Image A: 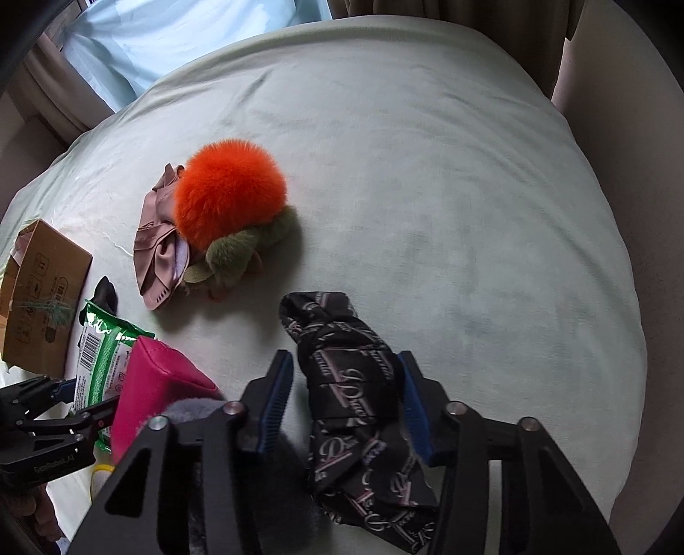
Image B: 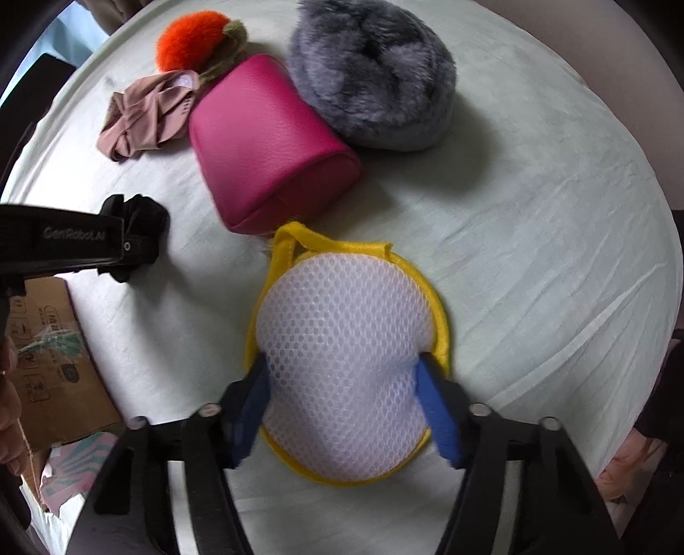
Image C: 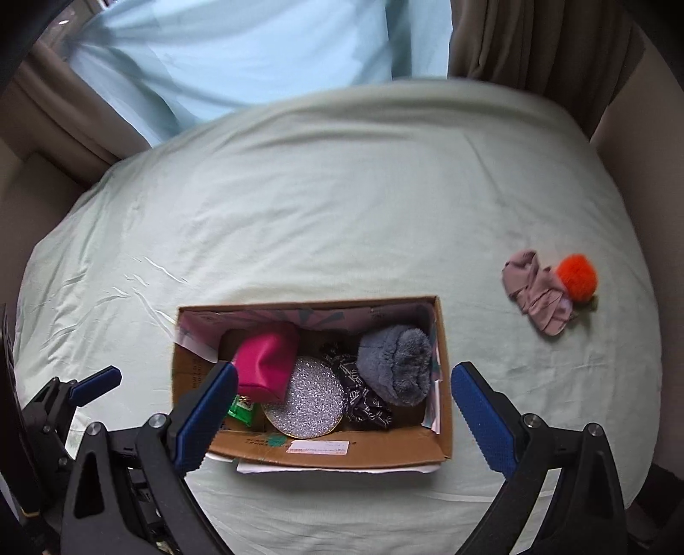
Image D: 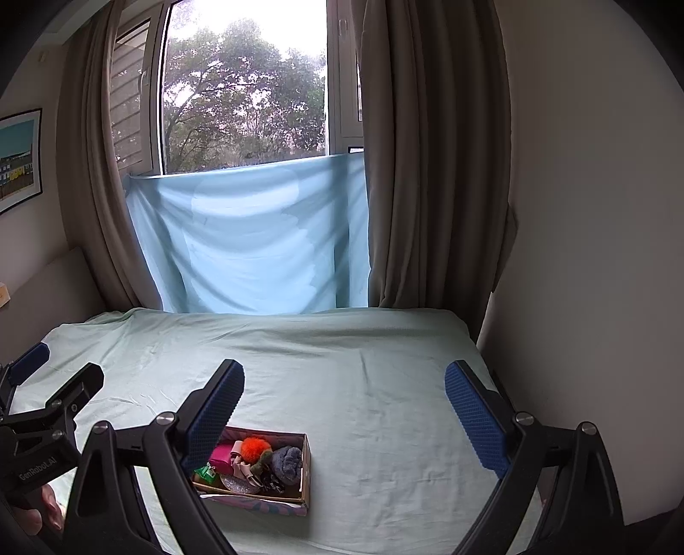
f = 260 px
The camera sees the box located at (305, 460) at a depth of 440 mm.
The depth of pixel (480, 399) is 85 mm.
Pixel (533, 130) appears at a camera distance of 523 mm.
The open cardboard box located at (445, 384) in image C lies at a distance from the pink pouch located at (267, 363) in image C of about 184 mm.
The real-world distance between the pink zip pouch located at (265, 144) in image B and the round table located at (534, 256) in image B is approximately 137 mm.
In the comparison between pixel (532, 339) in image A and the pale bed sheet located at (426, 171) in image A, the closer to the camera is pixel (532, 339) in image A.
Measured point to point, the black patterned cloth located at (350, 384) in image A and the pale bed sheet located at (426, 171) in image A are 133 mm apart.
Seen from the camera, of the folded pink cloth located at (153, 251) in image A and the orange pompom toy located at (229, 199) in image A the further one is the folded pink cloth.
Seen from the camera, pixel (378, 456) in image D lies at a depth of 504 mm.
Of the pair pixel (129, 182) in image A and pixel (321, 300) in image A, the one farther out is pixel (129, 182) in image A.
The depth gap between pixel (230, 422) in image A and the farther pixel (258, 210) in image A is 48 mm.
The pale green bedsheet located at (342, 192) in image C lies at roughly 388 mm from the camera.
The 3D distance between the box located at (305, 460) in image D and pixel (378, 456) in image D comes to 170 mm.
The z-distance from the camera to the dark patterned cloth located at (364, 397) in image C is 274 mm.
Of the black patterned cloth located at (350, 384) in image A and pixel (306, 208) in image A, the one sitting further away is pixel (306, 208) in image A.
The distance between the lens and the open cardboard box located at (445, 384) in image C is 211 mm.
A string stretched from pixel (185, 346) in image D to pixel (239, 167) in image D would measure 743 mm.
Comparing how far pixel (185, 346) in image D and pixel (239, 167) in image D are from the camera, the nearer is pixel (185, 346) in image D.
